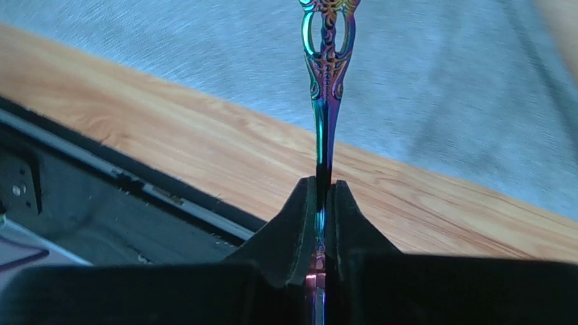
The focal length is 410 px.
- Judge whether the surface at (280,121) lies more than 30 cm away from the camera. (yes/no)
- No.
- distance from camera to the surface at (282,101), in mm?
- Roughly 245 mm.
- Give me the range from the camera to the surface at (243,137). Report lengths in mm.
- Roughly 274 mm.
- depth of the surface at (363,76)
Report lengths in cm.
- Roughly 22 cm.
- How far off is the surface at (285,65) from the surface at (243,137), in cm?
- Roughly 6 cm.
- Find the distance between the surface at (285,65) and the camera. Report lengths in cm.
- Roughly 23 cm.
